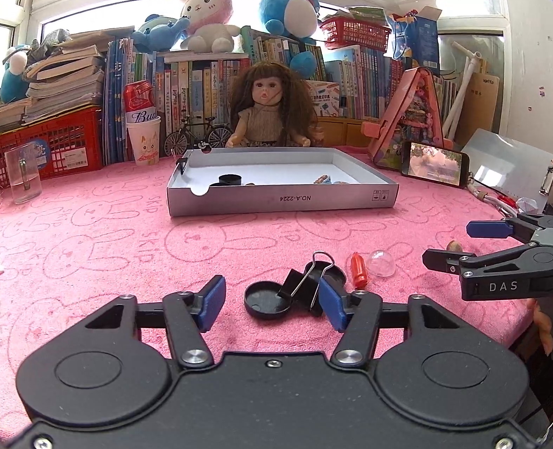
Check whether pixel [445, 243] lies at a greater depth than pixel [481, 141].
No.
From the camera's point of view, which is nearer: pixel [250, 334] or pixel [183, 138]?
pixel [250, 334]
Checking: how far is pixel [148, 90] from my camera right now? Report lengths in mm. No need to be exact.
436
Camera-to-pixel [227, 153] range? Report lengths in mm. No need to be exact.
488
Give me the range from the camera to pixel [313, 153]. Report lengths in mm. No need to be exact.
525
